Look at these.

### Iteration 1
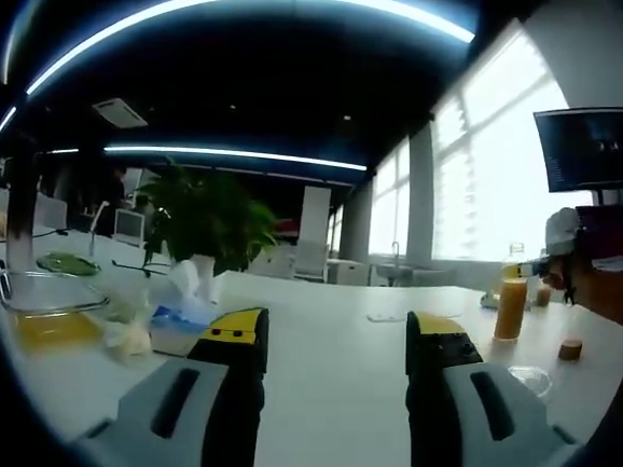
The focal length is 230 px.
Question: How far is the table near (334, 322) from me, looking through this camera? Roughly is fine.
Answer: 0.5 m

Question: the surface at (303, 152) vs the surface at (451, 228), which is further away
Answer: the surface at (303, 152)

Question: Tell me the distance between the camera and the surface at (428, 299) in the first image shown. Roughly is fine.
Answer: 0.8 m

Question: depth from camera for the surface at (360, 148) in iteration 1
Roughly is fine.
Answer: 3.7 m


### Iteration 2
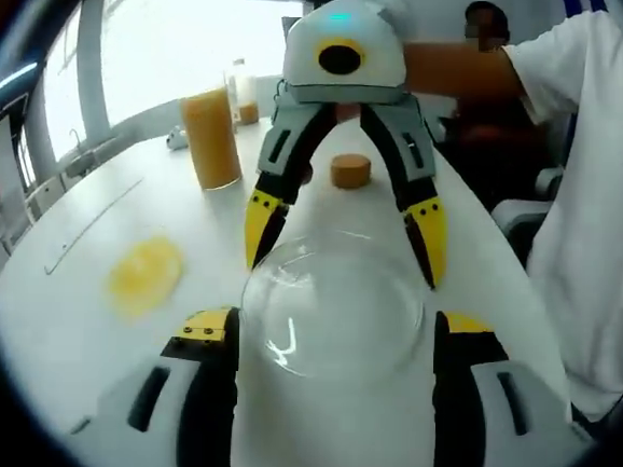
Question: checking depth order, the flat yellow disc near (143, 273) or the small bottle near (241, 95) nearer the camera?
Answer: the flat yellow disc

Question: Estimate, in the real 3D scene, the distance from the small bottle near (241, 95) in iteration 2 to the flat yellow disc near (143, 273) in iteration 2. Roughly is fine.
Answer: 0.6 m

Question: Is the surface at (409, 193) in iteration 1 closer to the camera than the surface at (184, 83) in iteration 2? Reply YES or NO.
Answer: NO


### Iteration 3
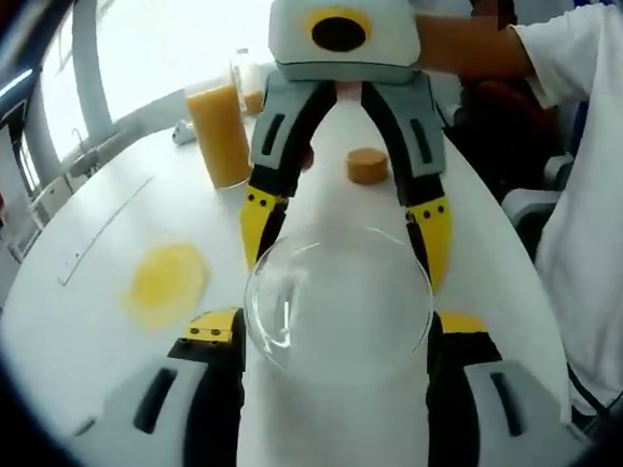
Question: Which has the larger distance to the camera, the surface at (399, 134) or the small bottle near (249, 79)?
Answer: the small bottle near (249, 79)


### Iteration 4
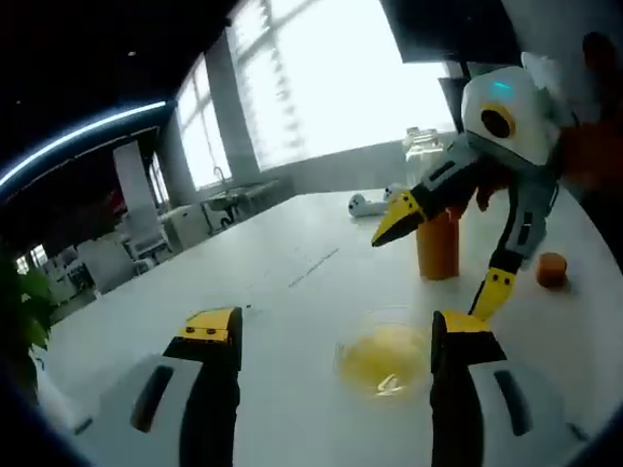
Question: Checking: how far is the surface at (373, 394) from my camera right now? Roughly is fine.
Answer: 0.2 m

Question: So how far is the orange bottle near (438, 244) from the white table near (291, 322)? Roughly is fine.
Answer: 0.2 m


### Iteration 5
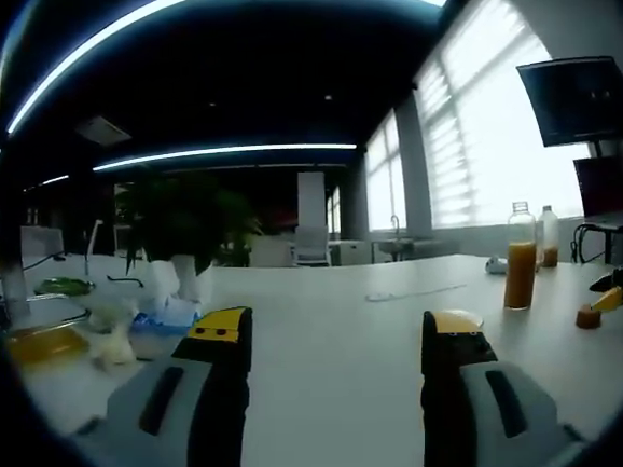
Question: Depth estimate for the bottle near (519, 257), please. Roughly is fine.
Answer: 0.3 m

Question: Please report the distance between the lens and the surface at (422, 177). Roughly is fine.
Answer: 2.2 m

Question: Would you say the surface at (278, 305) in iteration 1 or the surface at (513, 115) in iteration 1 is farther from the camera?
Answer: the surface at (513, 115) in iteration 1

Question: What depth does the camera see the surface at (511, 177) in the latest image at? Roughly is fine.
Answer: 1.0 m


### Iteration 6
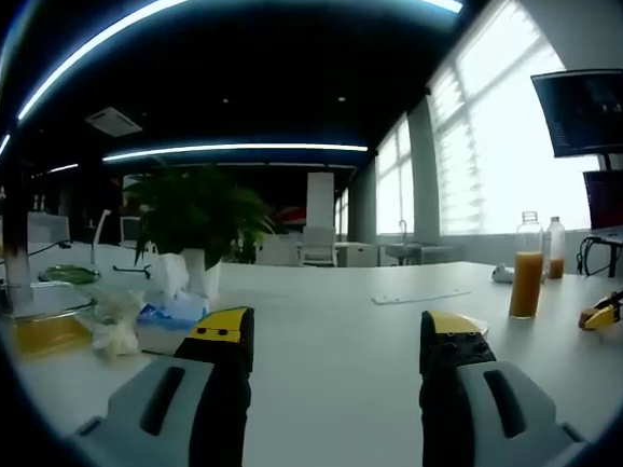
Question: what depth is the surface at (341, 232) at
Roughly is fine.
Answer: 5.7 m

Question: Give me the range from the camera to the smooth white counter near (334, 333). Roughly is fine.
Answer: 0.4 m

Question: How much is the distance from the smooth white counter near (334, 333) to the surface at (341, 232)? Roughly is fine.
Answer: 5.3 m

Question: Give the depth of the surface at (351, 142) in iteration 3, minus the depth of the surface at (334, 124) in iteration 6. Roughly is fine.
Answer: -3.1 m

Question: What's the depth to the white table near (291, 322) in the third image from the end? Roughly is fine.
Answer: 0.3 m

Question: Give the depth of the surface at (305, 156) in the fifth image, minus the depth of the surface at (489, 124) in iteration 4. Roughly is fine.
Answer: 4.8 m

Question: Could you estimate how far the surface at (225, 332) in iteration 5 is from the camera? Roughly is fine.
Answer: 0.1 m

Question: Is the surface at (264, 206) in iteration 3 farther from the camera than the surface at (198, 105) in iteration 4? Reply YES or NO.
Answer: NO

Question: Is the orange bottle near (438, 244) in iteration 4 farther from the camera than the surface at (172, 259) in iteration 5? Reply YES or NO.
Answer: NO

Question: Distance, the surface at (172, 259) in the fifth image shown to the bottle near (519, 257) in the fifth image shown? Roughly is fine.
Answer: 0.7 m

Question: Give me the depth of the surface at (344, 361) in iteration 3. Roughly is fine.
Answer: 0.1 m

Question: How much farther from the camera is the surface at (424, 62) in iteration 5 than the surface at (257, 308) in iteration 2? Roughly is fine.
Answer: 1.6 m

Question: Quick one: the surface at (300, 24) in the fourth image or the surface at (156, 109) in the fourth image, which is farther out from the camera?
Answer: the surface at (156, 109) in the fourth image

